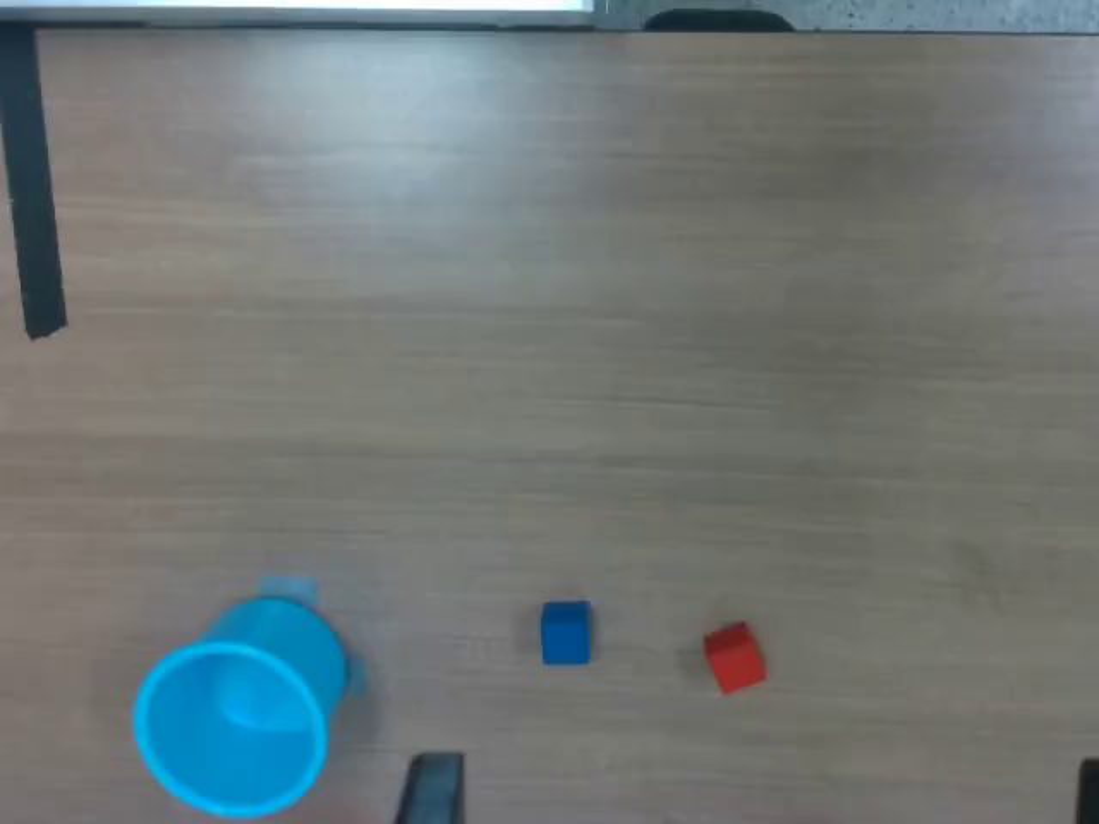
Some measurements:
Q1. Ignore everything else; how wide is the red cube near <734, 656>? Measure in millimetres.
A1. 29 mm

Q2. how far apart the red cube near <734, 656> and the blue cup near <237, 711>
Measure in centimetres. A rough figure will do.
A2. They're about 29 cm apart.

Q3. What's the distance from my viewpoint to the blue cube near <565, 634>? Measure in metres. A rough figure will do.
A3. It's roughly 0.56 m from the lens.

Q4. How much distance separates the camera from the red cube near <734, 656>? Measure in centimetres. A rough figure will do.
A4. 56 cm from the camera.

